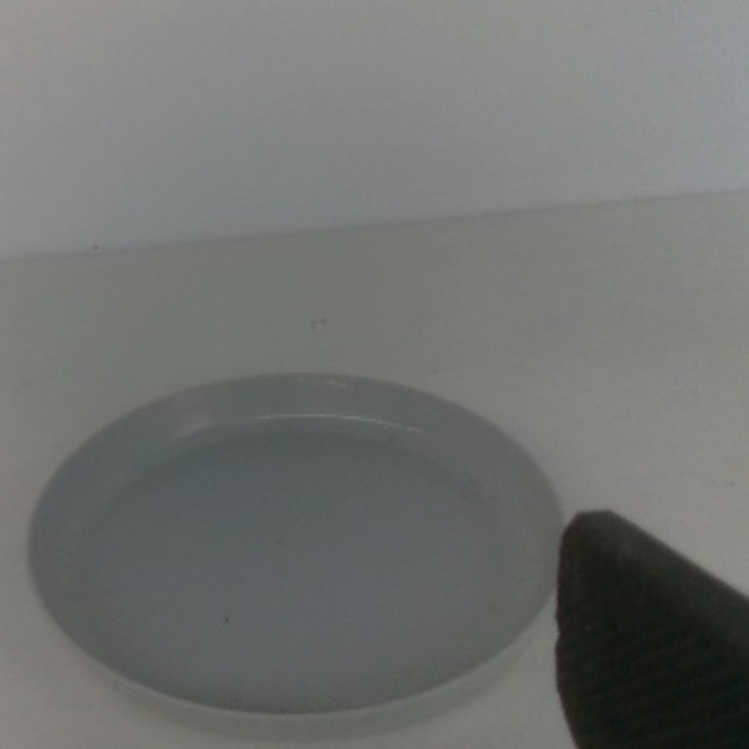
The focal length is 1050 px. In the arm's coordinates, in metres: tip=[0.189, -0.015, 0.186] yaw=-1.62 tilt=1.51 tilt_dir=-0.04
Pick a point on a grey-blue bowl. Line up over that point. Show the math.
Grey-blue bowl: pixel (298, 540)
Where the gripper would land: below the image
Gap right in the image ≈ 0.019 m
Gap up in the image ≈ 0.221 m
Image right, in the arm's axes = (cos(yaw), sin(yaw)) = (cos(-1.62), sin(-1.62)) = (-0.049, -0.999)
Image up, in the arm's axes = (-sin(yaw), cos(yaw)) = (0.999, -0.049)
Move = gap right × image right + gap up × image up = 0.019 × (-0.049, -0.999) + 0.221 × (0.999, -0.049) = (0.220, -0.030) m
Target = tip + move = (0.189, -0.015) + (0.220, -0.030) = (0.409, -0.045) m
Length of the move = √(0.220² + (-0.030)²) = 0.222 m
Lined up before moving (within 0.02 m)? 0.222 ≥ 0.02, so no
